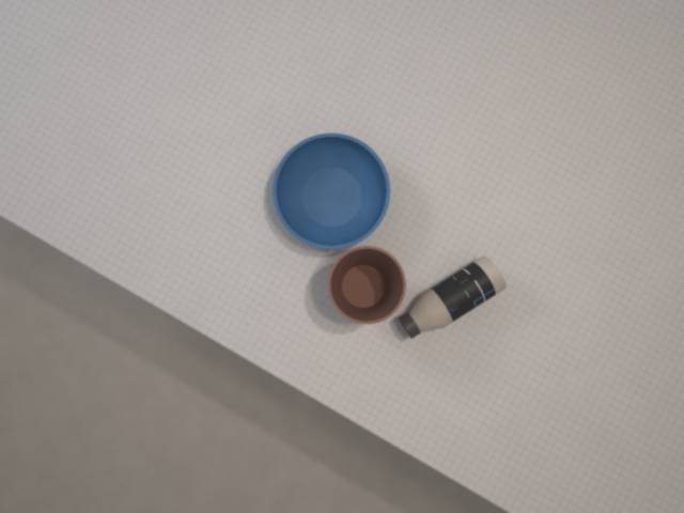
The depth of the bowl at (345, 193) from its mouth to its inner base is 3.9 cm.
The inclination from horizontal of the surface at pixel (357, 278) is 0 deg.
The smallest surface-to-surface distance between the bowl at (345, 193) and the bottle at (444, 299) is 9.6 cm.
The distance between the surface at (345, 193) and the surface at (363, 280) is 11.2 cm.
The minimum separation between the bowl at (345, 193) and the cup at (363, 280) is 1.3 cm.
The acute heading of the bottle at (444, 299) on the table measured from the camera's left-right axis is 32 deg.
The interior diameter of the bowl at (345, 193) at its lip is 13.1 cm.
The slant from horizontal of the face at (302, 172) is 36 deg.
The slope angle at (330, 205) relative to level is 0 deg.
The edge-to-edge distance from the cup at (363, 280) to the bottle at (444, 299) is 2.3 cm.
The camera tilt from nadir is 4 deg.
